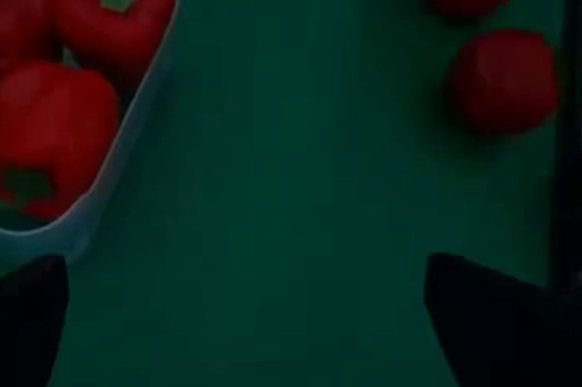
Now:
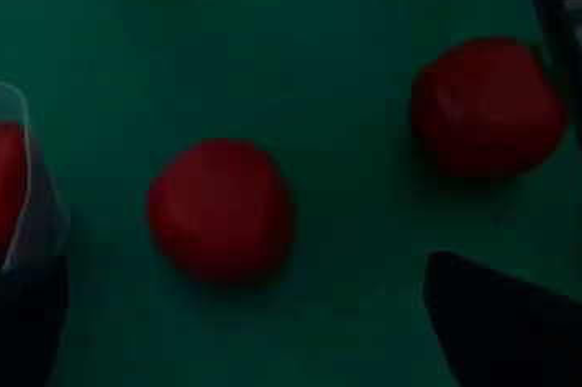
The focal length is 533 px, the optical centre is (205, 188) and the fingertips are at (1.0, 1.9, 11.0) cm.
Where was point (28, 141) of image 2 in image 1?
out of view
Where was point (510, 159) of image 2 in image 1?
[509, 122]
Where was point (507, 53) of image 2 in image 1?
[535, 43]
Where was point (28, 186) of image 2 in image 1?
[167, 29]
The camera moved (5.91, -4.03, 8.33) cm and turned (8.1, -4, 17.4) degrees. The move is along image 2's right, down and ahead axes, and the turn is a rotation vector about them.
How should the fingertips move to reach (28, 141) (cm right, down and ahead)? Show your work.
Match in image 1: out of view, so can't triangulate
Depth ≈ 23.6 cm
Right of the camera = (x − centre x) × depth / focal length = (28 − 205) × 23.6 / 533 = -7.8 cm
Down from the camera = (y − centre y) × depth / focal length = (141 − 188) × 23.6 / 533 = -2.1 cm
From the fingertips = (right, down, depth) − fingertips = (-7.8, -2.1, 23.6) − (1.0, 1.9, 11.0) = (-8.8, -4.0, 12.6) cm
Would the fingertips close on that exact spot? no
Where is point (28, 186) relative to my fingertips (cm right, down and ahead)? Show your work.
Match in image 1: (167, 29)
Lens distortion: small
Without the rotation = (167, 29) rotated by (-8.1, 4, -17.4) degrees = (171, 120)
Parallax in x = 171 − 28 = 143 px
Pixels from centre = 171 − 205 = -34 px
Depth = (focal length × move right − pixels from centre × move ahead) / parallax = (533 × 5.91 − (-34) × 8.33) / 143 = (3150.03 − (-283.22)) / 143 = 3433.25 / 143 = 24.0 cm
Right of the camera = (x − centre x) × depth / focal length = (28 − 205) × 24.0 / 533 = -8.0 cm
Down from the camera = (y − centre y) × depth / focal length = (186 − 188) × 24.0 / 533 = -0.1 cm
From the fingertips = (right, down, depth) − fingertips = (-8.0, -0.1, 24.0) − (1.0, 1.9, 11.0) = (-9.0, -2.0, 13.0) cm
Would the fingertips close on that exact spot? no
